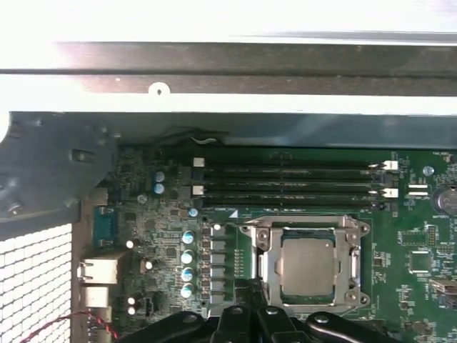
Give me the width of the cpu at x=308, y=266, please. 4.1cm
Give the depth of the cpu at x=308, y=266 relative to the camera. 21.3cm
